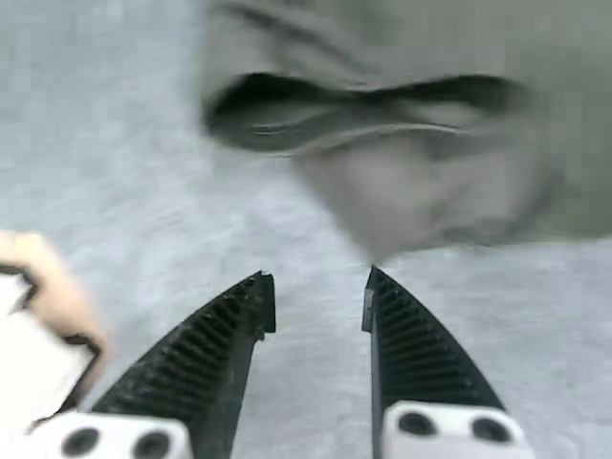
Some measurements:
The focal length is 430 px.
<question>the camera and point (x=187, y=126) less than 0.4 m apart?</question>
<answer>Yep</answer>
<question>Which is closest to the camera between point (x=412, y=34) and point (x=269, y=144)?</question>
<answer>Point (x=412, y=34)</answer>
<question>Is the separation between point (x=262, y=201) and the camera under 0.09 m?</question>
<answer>Nope</answer>
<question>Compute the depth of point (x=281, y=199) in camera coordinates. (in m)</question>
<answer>About 0.20 m</answer>
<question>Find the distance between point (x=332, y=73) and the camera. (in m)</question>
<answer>About 0.17 m</answer>
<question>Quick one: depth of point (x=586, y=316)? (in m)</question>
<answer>About 0.22 m</answer>
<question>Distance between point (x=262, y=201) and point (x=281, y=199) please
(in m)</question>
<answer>About 0.01 m</answer>
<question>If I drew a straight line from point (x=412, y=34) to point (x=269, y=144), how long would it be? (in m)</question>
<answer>About 0.07 m</answer>
